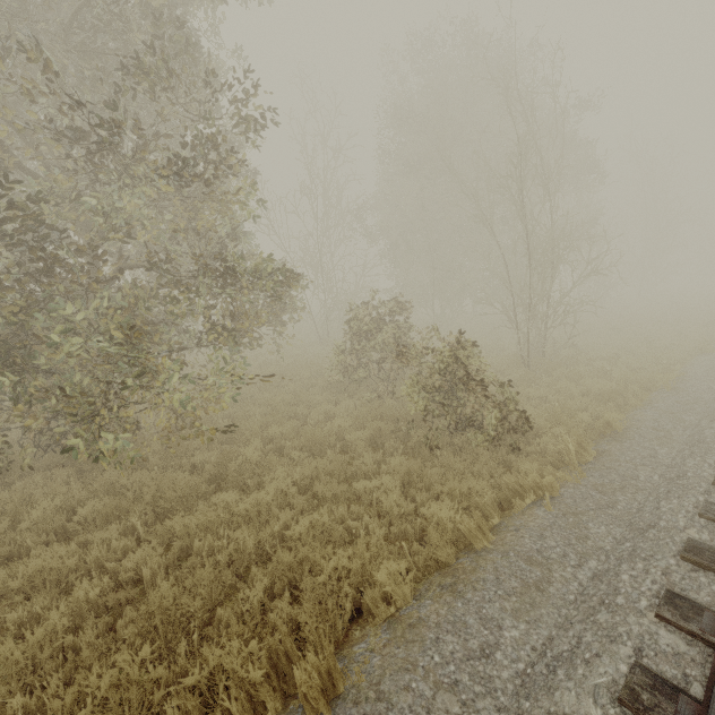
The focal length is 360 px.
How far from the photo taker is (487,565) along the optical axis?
13.7ft

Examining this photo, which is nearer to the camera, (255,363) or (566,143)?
(255,363)

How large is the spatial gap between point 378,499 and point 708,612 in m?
3.88

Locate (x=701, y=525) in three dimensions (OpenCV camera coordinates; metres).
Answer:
(4.08, 1.99, 4.28)

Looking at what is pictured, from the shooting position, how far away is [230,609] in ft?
13.2

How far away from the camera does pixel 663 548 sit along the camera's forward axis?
3.98m

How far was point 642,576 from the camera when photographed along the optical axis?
366 cm

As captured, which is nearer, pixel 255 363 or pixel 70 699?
pixel 70 699

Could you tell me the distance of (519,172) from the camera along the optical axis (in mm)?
11514

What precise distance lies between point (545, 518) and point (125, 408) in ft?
22.7

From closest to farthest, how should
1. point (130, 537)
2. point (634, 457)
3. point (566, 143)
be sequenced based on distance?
point (130, 537)
point (634, 457)
point (566, 143)

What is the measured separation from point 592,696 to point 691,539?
8.02 ft

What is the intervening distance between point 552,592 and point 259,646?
2.96 meters

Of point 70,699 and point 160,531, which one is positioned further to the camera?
point 160,531

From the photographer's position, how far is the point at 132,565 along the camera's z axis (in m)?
4.85

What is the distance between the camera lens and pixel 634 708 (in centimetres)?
253

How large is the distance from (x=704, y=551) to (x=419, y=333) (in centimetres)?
812

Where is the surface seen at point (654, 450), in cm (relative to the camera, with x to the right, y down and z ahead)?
(519, 163, 632)

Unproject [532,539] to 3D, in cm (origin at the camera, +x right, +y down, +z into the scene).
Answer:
(215, 224, 446)

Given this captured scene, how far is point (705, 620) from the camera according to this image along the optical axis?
3.09 metres

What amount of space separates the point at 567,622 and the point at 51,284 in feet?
27.5

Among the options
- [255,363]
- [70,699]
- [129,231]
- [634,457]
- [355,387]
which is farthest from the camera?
[255,363]

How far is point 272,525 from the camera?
5143 mm
